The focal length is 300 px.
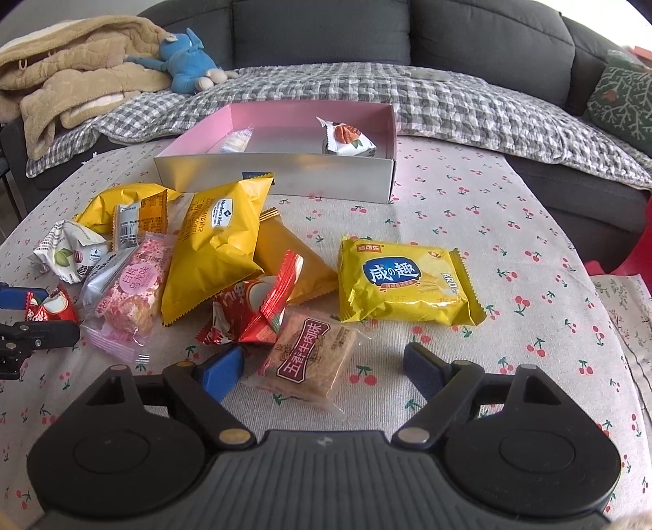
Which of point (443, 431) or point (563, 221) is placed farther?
point (563, 221)

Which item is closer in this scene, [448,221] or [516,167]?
[448,221]

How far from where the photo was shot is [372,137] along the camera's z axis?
1.248 ft

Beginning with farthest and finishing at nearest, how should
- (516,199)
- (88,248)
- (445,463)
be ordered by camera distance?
(516,199), (88,248), (445,463)

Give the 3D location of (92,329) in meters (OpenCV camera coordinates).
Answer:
(-0.144, 0.032, 0.147)

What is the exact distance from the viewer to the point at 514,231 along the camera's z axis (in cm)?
24.1

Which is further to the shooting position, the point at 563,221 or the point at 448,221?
the point at 563,221

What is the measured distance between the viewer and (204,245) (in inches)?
6.52

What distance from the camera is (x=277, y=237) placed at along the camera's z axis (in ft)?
0.71

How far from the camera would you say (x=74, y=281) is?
0.660 ft

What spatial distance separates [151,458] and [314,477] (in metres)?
0.03

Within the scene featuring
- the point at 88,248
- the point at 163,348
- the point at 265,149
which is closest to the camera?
the point at 163,348

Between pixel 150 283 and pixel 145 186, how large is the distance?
6.03 inches

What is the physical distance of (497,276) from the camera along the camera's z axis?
20.0 cm

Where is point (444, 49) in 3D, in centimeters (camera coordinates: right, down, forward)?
(36.1, -67.7, 65.8)

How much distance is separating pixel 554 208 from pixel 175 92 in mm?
932

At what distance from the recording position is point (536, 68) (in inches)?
23.50

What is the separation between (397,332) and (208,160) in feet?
0.77

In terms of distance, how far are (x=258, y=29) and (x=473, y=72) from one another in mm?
673

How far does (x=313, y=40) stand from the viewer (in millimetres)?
705

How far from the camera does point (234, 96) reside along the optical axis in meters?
0.45

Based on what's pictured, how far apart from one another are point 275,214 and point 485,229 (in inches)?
7.27

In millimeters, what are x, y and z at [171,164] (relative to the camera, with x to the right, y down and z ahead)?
(-160, -119, 275)
